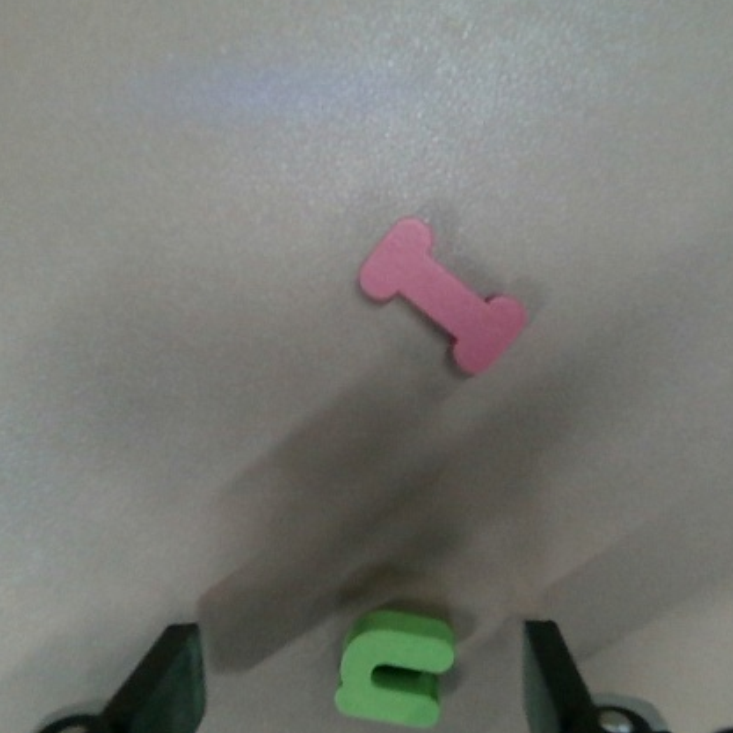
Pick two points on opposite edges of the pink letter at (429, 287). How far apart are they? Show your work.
Real span ≈ 3.1 cm
Opposite edges: (378, 244), (503, 350)
Span in pixels = √((503 − 378)² + (350 − 244)²) = 164 px
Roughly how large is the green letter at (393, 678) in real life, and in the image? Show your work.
Real span ≈ 2.5 cm
Opposite edges: (387, 723), (404, 612)
Span in pixels = √((404 − 387)² + (723 − 612)²) = 112 px
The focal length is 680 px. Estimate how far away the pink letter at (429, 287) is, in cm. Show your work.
Depth = focal length × real span / span in pixels = 680 × 3.1 / 164 = 12.9 cm
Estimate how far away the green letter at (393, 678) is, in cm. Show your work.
Depth = focal length × real span / span in pixels = 680 × 2.5 / 112 = 15.2 cm
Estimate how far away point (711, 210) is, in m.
0.13
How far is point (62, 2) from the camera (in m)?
0.12
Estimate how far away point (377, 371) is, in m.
0.14
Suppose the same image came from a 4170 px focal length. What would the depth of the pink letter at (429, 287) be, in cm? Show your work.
Depth = focal length × real span / span in pixels = 4170 × 3.1 / 164 = 78.8 cm
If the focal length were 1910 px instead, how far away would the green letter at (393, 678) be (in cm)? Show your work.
Depth = focal length × real span / span in pixels = 1910 × 2.5 / 112 = 42.6 cm
